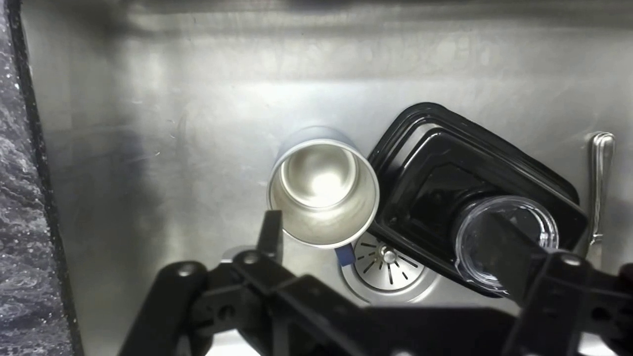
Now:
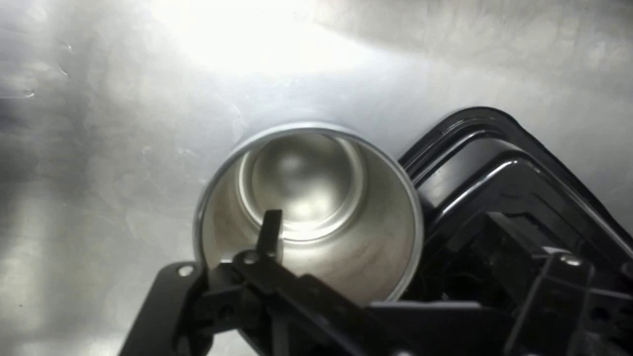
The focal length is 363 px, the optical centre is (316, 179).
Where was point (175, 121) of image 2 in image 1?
[238, 151]
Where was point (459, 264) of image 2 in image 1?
[419, 201]
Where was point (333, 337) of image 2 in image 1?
on the gripper
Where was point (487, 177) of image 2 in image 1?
[420, 147]
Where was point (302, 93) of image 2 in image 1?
[308, 119]
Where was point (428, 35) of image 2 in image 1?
[376, 68]
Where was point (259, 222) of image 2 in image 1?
[298, 200]
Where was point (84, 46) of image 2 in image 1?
[181, 120]
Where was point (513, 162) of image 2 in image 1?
[435, 135]
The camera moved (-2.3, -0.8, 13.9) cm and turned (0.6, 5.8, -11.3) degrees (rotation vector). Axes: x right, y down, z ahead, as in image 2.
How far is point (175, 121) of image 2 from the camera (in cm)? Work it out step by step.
Match in image 1: (238, 151)
Lens distortion: small
Corrected for the turn = (238, 151) rotated by (-0.6, -5.8, 11.3) degrees = (206, 135)
Parallax in x = 206 - 175 = 31 px
Pixels from centre = 206 - 316 = -110 px
Depth = (focal length * move right - pixels from centre * move ahead) / parallax = (363 * (-2.3) - (-110) * 13.9) / 31 = (-834.9 - (-1529)) / 31 = 694.1 / 31 = 22.4 cm
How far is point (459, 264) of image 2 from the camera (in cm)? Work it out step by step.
Match in image 1: (419, 201)
Lens distortion: small
Corrected for the turn = (419, 201) rotated by (-0.6, -5.8, 11.3) degrees = (374, 220)
Parallax in x = 374 - 459 = -85 px
Pixels from centre = 374 - 316 = 58 px
Depth = (focal length * move right - pixels from centre * move ahead) / parallax = (363 * (-2.3) - 58 * 13.9) / (-85) = (-834.9 - 806.2) / (-85) = -1641.1 / (-85) = 19.3 cm
